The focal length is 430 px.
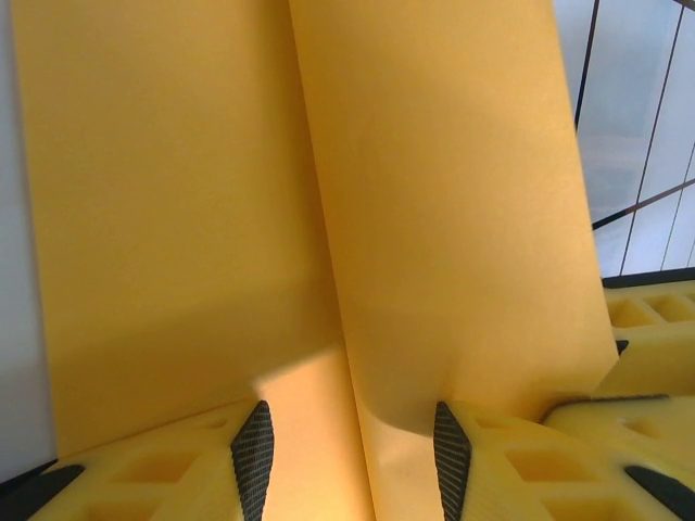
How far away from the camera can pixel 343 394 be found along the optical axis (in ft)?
0.359

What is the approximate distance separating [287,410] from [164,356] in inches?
1.35

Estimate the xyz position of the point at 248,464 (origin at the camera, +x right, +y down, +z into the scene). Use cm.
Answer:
(-1.8, 3.8, 8.0)

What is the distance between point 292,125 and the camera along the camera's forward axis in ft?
0.264

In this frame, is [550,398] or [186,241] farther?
[550,398]

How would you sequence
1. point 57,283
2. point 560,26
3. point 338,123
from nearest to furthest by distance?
point 57,283 < point 338,123 < point 560,26

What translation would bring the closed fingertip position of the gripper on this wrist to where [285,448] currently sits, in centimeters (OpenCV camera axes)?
(-1.6, 1.0, 0.7)

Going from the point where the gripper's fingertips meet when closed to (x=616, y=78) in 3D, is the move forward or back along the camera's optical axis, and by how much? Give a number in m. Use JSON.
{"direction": "forward", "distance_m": 0.080}

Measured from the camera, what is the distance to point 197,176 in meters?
0.071

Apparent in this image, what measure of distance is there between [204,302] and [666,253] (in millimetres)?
359

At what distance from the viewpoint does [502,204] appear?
88 millimetres

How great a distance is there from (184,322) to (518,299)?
0.067 m

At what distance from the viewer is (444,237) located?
88 millimetres

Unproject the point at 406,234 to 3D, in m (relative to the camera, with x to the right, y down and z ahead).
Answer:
(0.013, -0.006, 0.088)

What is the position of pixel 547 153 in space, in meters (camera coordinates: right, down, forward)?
(0.042, -0.023, 0.088)

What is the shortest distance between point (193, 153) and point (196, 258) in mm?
18

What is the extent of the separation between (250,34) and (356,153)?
2.8 centimetres

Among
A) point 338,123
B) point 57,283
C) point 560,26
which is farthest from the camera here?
point 560,26

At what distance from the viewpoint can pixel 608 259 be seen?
0.229m

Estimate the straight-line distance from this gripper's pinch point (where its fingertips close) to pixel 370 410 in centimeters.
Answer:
1.1

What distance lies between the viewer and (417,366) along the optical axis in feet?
0.317

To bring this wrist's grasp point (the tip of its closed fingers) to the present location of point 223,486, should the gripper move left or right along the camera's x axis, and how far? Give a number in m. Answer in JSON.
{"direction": "left", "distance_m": 0.020}

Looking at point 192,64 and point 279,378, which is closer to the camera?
point 192,64

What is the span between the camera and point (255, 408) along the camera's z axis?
0.280 feet

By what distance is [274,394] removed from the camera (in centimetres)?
9.5

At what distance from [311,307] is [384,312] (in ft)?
0.053
